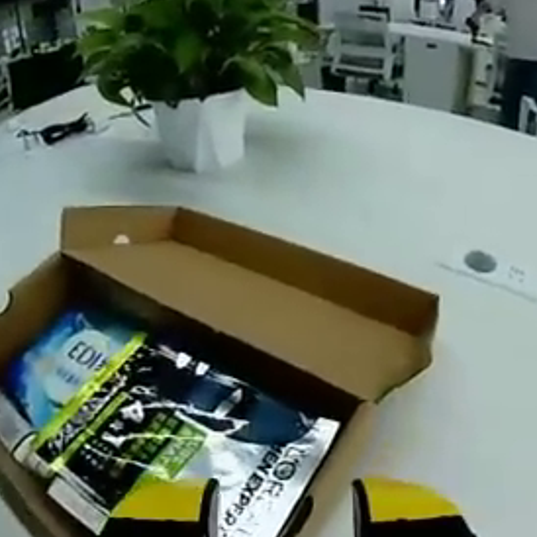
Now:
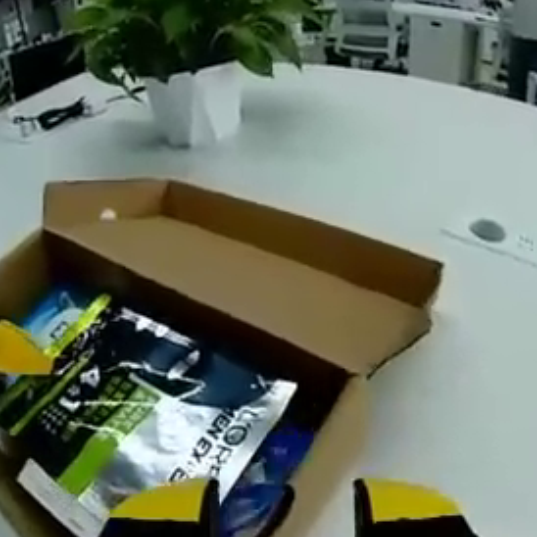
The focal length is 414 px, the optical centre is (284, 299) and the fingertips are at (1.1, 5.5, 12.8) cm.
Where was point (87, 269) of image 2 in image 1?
[104, 292]
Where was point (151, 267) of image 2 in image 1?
[165, 293]
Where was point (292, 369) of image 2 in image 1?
[306, 395]
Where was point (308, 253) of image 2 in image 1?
[312, 283]
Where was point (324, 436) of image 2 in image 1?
[335, 457]
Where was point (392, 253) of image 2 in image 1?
[392, 286]
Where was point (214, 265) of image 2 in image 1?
[227, 294]
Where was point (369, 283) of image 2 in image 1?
[370, 312]
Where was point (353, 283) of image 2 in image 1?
[355, 312]
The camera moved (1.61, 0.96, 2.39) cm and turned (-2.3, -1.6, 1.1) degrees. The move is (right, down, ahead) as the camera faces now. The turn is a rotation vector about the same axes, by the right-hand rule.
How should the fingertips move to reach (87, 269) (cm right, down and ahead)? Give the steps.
In image 1: (104, 292)
Lens distortion: too large to triangulate
Depth by eye ≈ 29.6 cm
Right of the camera ≈ -15.3 cm
Down from the camera ≈ -2.3 cm
From the fingertips = (right, down, depth) - fingertips = (-15.3, -2.3, 29.6) - (1.1, 5.5, 12.8) = (-16.4, -7.8, 16.8) cm
Would closing now pinch that exact spot? no
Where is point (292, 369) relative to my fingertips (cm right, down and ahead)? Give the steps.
In image 1: (306, 395)
Lens distortion: small
Corrected for the turn = (306, 395) rotated by (2.3, 1.6, -1.1) degrees = (319, 377)
Disparity in x = 319 - 292 = 27 px
Pixels from centre = 319 - 284 = 35 px
Depth = (focal length * move right - pixels from centre * move ahead) / disparity = (414 * 1.61 - 35 * 2.39) / 27 = (666.54 - 83.65) / 27 = 582.89 / 27 = 21.6 cm
Right of the camera = (x - centre x) * depth / focal length = (292 - 284) * 21.6 / 414 = 0.4 cm
Down from the camera = (y - centre y) * depth / focal length = (369 - 299) * 21.6 / 414 = 3.7 cm
From the fingertips = (right, down, depth) - fingertips = (0.4, 3.7, 21.6) - (1.1, 5.5, 12.8) = (-0.7, -1.8, 8.8) cm
Would closing now pinch that exact spot? no
